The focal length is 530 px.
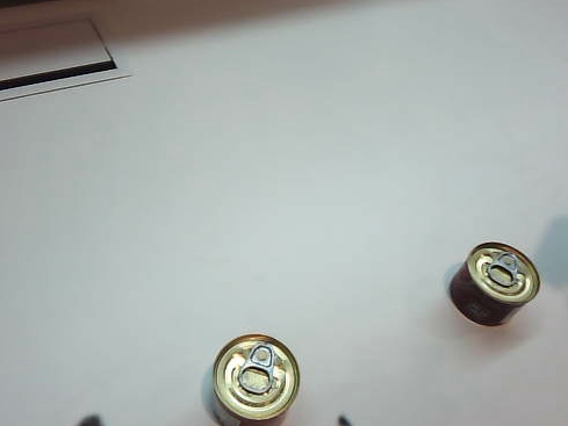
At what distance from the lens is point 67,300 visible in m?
0.380

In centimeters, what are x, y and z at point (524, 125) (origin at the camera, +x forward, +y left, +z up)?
(59.1, -26.3, 9.5)

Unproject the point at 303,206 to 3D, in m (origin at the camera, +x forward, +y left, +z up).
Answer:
(0.471, -0.018, 0.006)

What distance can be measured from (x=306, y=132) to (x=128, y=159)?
176mm

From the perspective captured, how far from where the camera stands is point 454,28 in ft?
2.309

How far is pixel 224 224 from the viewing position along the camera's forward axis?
1.458 feet

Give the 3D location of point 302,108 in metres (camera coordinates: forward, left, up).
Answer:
(0.557, -0.019, 0.110)

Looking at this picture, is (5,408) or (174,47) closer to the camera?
(5,408)

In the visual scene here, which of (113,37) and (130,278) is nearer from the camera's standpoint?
(130,278)

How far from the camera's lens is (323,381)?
1.211ft

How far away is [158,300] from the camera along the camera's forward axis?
390 millimetres

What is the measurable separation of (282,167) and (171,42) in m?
0.219

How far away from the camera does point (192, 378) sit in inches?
14.02

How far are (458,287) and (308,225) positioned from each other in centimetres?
13.1

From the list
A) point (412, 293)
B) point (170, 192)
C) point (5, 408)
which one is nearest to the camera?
point (5, 408)

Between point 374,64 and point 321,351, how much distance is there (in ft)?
1.230

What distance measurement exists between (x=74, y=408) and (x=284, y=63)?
1.382ft

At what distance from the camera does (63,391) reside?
0.338 m

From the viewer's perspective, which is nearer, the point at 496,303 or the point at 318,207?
the point at 496,303

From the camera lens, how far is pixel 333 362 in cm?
37.9

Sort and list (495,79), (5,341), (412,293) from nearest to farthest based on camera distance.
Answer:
(5,341) → (412,293) → (495,79)

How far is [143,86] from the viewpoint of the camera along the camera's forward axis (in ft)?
1.778

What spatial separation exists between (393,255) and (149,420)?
0.234m
